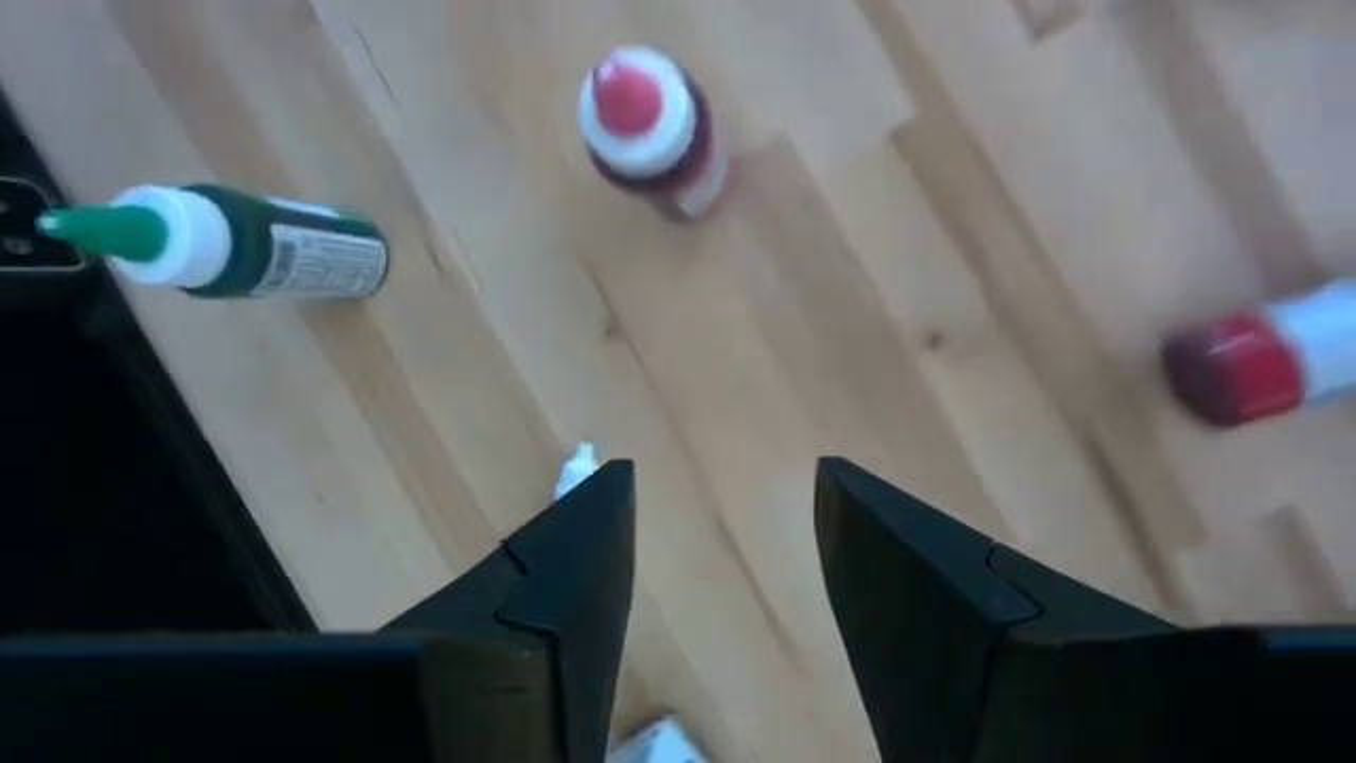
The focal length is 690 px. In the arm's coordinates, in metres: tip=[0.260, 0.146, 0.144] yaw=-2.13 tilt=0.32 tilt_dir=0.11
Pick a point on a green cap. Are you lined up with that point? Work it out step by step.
Green cap: pixel (115, 232)
Where the gripper would land: (784, 388)
Offset right in the image ≈ -0.166 m
Offset up in the image ≈ 0.048 m
Image right, in the arm's axes = (cos(yaw), sin(yaw)) = (cos(-2.13), sin(-2.13)) = (-0.531, -0.848)
Image up, in the arm's axes = (-sin(yaw), cos(yaw)) = (0.848, -0.531)
Move = offset right × image right + offset up × image up = -0.166 × (-0.531, -0.848) + 0.048 × (0.848, -0.531) = (0.129, 0.115) m
Target = tip + move = (0.260, 0.146) + (0.129, 0.115) = (0.389, 0.261) m
Distance to move = √(0.129² + 0.115²) = 0.173 m
Lined up (within 0.02 m)? 0.173 ≥ 0.02, so no
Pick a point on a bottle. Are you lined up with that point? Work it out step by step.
Bottle: pixel (208, 240)
Where the gripper would land: (784, 388)
Offset right in the image ≈ -0.159 m
Offset up in the image ≈ 0.048 m
Image right, in the arm's axes = (cos(yaw), sin(yaw)) = (cos(-2.13), sin(-2.13)) = (-0.531, -0.848)
Image up, in the arm's axes = (-sin(yaw), cos(yaw)) = (0.848, -0.531)
Move = offset right × image right + offset up × image up = -0.159 × (-0.531, -0.848) + 0.048 × (0.848, -0.531) = (0.125, 0.109) m
Target = tip + move = (0.260, 0.146) + (0.125, 0.109) = (0.385, 0.255) m
Distance to move = √(0.125² + 0.109²) = 0.166 m
Lined up (within 0.02 m)? 0.166 ≥ 0.02, so no
